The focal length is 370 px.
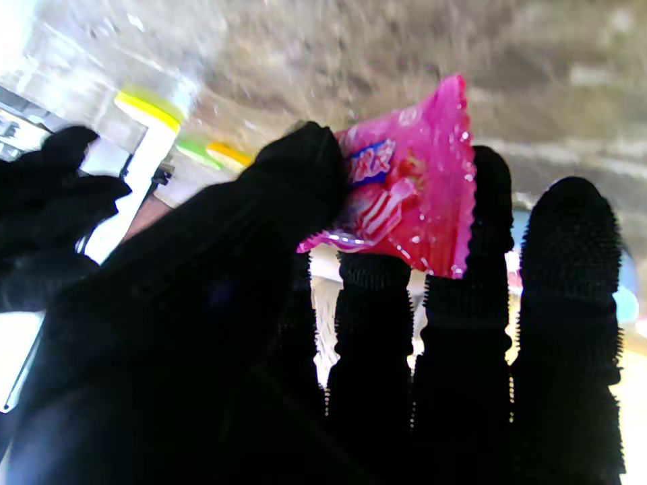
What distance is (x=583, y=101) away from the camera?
99 mm

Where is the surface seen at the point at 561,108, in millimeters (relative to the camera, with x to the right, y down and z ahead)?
(71, -40, 105)

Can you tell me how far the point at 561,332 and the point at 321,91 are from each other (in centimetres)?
12.8

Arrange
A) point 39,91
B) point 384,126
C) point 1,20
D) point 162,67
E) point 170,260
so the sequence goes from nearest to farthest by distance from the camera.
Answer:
point 170,260 → point 384,126 → point 162,67 → point 1,20 → point 39,91

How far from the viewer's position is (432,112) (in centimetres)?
7.8

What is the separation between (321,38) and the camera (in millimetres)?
125

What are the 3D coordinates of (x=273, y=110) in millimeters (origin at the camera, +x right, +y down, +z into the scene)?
(-26, -70, 200)

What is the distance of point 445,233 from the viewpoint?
0.08 m

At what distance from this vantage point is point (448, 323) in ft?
0.35

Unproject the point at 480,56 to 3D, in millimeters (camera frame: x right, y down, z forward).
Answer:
(44, -52, 101)

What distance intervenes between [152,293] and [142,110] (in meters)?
0.29

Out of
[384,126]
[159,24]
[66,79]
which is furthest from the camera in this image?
[66,79]

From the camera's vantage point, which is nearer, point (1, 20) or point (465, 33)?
point (465, 33)

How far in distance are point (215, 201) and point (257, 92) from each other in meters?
0.14

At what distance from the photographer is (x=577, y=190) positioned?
83 mm

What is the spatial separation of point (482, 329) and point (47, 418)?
0.10 m

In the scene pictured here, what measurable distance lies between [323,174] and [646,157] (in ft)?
0.34

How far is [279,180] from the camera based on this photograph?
7.6 cm

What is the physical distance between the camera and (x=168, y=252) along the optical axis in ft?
0.20

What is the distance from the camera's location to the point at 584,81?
92mm

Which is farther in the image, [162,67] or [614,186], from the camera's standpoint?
[162,67]

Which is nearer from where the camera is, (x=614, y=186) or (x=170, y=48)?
(x=614, y=186)

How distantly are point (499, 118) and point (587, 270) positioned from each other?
2.48 inches
